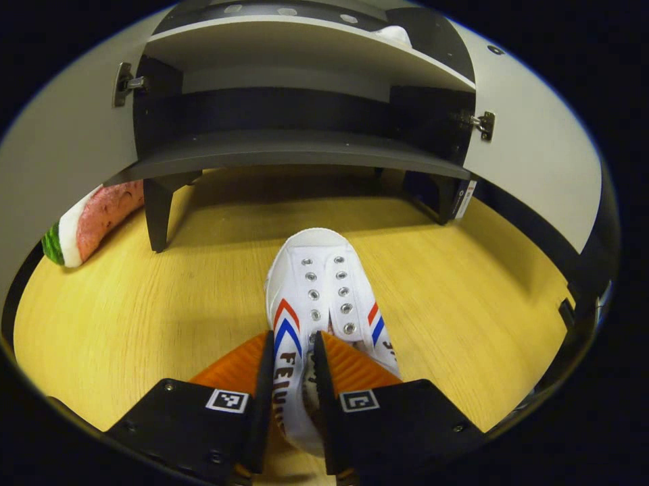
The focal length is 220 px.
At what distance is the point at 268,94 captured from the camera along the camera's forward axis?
329 mm

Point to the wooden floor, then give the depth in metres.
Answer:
[147,317], 0.147 metres

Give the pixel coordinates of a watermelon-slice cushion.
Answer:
(89, 225)

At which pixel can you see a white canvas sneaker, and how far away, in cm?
[321, 303], 15.5 cm

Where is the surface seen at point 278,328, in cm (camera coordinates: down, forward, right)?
(6.6, 13.3, -2.9)

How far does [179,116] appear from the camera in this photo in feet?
0.94

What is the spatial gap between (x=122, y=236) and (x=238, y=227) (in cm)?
20.3

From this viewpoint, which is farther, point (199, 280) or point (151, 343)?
point (199, 280)

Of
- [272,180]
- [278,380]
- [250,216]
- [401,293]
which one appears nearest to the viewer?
[278,380]

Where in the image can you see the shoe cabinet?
(295, 146)

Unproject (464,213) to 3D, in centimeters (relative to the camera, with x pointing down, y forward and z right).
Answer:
(-7.6, 42.5, 33.0)

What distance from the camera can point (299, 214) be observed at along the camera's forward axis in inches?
13.00

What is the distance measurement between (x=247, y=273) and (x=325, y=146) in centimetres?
18.6

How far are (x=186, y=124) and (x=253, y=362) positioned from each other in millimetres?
476

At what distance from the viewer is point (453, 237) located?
339mm

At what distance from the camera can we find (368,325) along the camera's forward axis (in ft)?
0.47

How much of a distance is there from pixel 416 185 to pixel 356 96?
0.869 ft

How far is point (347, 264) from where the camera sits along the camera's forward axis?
0.18m

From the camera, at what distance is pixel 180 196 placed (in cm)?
33.8

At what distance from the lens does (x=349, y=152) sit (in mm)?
208

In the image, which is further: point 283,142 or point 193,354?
point 283,142
